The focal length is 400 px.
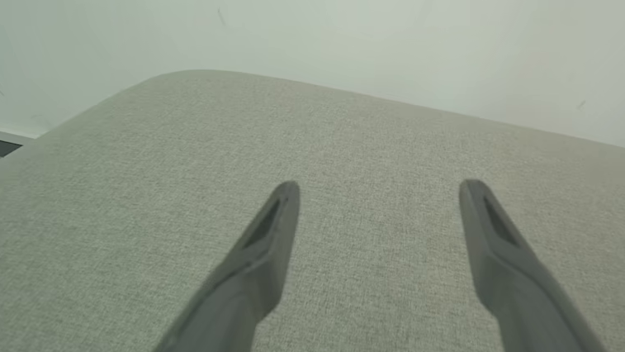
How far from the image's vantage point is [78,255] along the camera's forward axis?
0.818 feet

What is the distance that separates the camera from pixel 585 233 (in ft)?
0.876

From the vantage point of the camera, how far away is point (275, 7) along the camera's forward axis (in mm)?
622

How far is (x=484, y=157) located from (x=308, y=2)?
0.387 m

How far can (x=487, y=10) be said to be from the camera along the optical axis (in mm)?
548

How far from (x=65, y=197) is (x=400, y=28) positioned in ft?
1.588

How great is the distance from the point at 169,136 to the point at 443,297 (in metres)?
0.262

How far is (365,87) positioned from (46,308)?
1.728 feet

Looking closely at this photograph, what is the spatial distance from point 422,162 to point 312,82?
1.216 ft

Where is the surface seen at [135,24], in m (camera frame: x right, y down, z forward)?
(-0.282, -0.246, 0.692)

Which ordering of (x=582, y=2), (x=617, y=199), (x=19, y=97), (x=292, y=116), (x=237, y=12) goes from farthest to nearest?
(x=19, y=97)
(x=237, y=12)
(x=582, y=2)
(x=292, y=116)
(x=617, y=199)

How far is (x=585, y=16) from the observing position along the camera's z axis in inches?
20.33

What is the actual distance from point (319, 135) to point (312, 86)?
5.90 inches

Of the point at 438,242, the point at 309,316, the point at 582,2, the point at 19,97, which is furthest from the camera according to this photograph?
the point at 19,97

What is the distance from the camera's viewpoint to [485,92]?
607 mm

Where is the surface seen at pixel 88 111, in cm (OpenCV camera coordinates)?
(-22.3, -6.5, 43.6)

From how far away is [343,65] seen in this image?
2.105 feet

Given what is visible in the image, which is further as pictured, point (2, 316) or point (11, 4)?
point (11, 4)

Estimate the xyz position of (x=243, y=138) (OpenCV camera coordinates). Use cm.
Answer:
(-5.8, -3.3, 35.9)

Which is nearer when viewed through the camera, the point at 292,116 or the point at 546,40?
the point at 292,116

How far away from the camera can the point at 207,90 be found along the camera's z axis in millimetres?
459

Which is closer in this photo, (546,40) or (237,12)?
(546,40)

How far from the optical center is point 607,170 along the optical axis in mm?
354
